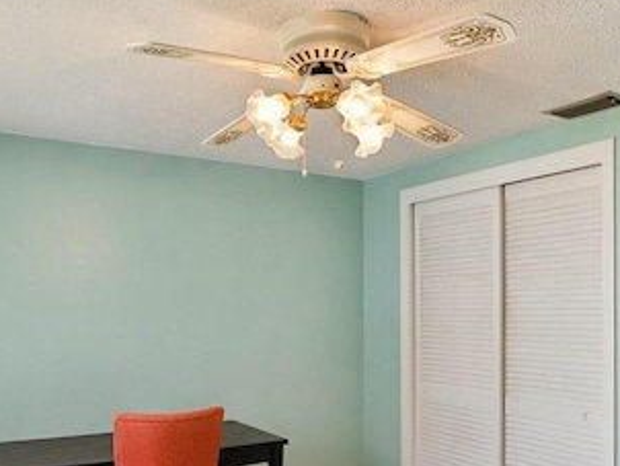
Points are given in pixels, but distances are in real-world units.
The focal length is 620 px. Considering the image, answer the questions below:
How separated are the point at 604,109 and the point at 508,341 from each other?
1188mm

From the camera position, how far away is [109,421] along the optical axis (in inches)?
122

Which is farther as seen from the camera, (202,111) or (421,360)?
(421,360)

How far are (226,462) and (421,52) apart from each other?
2098 mm

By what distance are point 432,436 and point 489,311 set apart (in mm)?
850

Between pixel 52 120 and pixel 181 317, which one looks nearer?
pixel 52 120

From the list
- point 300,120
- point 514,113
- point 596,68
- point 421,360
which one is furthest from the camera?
point 421,360

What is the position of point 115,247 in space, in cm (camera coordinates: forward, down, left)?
(325, 8, 104)

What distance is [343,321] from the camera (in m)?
4.04

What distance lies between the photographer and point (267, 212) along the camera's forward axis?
3803mm

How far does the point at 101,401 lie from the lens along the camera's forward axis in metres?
3.11

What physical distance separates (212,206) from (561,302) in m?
1.91

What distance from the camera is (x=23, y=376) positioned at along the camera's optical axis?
2903mm

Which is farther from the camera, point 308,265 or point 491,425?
point 308,265

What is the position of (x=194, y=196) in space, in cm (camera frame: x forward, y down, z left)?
(353, -20, 67)

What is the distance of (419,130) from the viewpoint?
2115 mm

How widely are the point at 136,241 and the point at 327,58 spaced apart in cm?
181

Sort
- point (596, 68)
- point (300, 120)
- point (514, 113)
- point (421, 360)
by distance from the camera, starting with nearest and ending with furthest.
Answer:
point (300, 120), point (596, 68), point (514, 113), point (421, 360)

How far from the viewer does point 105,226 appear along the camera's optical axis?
10.6ft

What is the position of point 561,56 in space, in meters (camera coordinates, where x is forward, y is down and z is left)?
(2.30, -0.59, -0.85)

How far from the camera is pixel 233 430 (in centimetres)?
330

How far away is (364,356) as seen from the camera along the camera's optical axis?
4.08m

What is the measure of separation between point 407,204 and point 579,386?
4.82 feet
